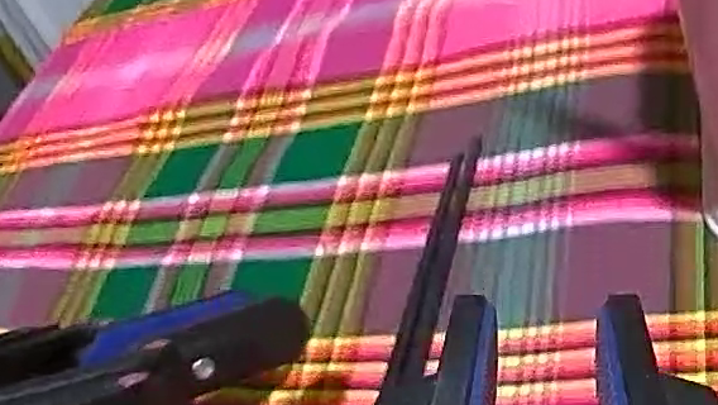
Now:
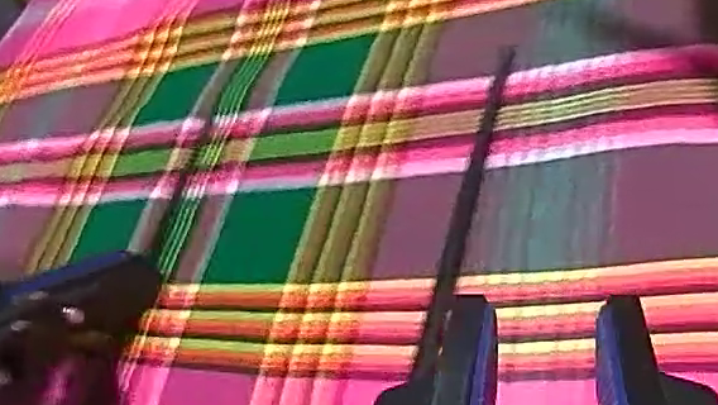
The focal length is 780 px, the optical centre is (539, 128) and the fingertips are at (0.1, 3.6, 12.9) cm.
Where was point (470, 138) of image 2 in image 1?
[444, 216]
